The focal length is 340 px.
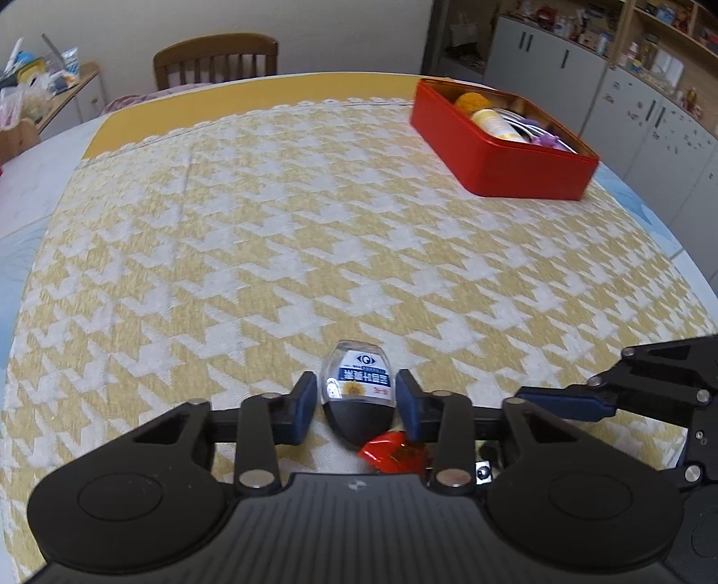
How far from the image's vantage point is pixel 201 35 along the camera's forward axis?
790mm

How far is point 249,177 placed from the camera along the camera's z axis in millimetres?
286

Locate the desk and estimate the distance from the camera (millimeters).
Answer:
(313, 233), 247 millimeters

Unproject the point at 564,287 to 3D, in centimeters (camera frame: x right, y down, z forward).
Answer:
(17.4, -1.0, 24.1)

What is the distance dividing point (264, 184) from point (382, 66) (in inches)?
49.68

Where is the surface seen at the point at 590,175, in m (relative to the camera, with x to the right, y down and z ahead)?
(0.278, -0.147, 0.306)

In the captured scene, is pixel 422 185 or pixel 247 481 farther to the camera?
pixel 422 185

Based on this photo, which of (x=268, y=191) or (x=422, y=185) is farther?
(x=422, y=185)

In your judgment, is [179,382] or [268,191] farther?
[268,191]

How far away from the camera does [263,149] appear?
321 millimetres

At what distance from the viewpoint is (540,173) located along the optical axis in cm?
29.3

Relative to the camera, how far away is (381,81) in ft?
1.658

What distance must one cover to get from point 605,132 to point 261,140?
2167 mm

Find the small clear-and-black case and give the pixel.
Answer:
[357, 395]

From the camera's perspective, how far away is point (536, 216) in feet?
0.981

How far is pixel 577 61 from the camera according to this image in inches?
54.32

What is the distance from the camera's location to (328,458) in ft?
0.497

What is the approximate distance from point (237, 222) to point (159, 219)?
7.4cm

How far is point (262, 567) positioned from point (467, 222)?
0.285 metres
